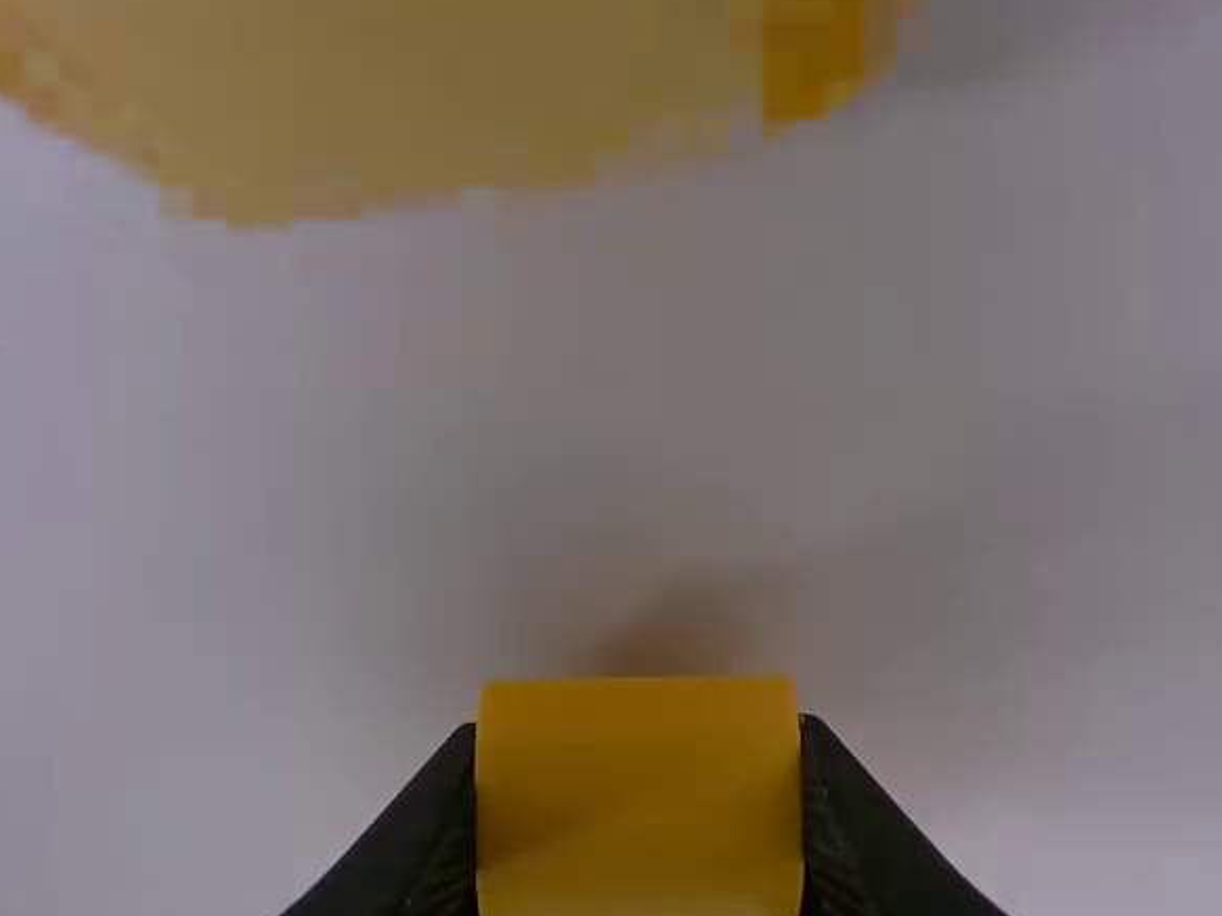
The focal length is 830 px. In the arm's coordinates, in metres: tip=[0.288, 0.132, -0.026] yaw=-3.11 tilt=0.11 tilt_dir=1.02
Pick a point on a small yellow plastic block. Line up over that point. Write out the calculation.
Small yellow plastic block: at (640, 816)
Going straight down, the gripper lands at: (637, 765)
Error right in the image ≈ 0.001 m
Error up in the image ≈ 0.010 m (measured parallel to the ground, though from here the point appears below the landing spot)
Image right, in the arm's axes = (cos(yaw), sin(yaw)) = (cos(-3.11), sin(-3.11)) = (-1.000, -0.032)
Image up, in the arm's axes = (-sin(yaw), cos(yaw)) = (0.032, -1.000)
Move = error right × image right + error up × image up = 0.001 × (-1.000, -0.032) + 0.010 × (0.032, -1.000) = (-0.001, -0.010) m
Goal = tip + move = (0.288, 0.132) + (-0.001, -0.010) = (0.287, 0.122) m
Length of the move = √((-0.001)² + (-0.010)²) = 0.010 m
Lined up to begin with (within 0.02 m)? 0.010 < 0.02, so yes
